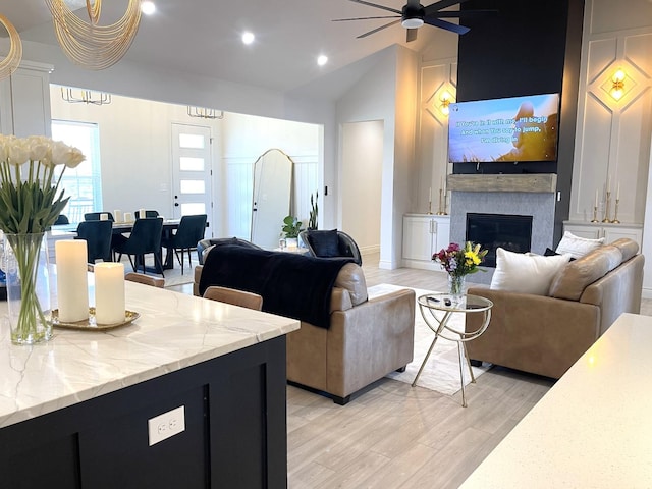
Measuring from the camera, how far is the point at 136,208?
8.80 m

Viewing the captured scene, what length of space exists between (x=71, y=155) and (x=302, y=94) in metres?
6.92

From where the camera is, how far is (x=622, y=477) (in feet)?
2.56

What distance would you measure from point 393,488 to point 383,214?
5943 millimetres

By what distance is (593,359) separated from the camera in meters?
1.29

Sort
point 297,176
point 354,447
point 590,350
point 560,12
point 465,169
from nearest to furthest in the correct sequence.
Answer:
point 590,350 → point 354,447 → point 560,12 → point 465,169 → point 297,176

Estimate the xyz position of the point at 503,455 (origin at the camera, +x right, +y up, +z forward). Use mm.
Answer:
(297, -354, 837)

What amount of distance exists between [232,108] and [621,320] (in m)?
6.30

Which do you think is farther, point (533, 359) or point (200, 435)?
point (533, 359)

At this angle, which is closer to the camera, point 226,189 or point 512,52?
point 512,52

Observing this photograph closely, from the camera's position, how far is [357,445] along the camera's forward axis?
265 cm

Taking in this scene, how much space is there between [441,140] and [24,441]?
7.61m

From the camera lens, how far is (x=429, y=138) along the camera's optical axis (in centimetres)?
810

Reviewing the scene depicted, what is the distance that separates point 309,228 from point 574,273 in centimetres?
608

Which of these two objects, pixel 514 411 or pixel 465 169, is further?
pixel 465 169

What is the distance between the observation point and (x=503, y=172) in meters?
6.78

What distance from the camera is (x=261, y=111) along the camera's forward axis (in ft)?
24.5

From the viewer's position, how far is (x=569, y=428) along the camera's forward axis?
931 mm

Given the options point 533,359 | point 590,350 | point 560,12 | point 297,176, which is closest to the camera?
point 590,350

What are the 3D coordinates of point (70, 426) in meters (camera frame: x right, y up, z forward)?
(-0.59, -0.42, 1.15)

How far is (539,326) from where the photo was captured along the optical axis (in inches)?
132

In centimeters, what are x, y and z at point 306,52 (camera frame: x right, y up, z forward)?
(-27, 262, 684)

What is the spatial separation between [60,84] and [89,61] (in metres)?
3.20
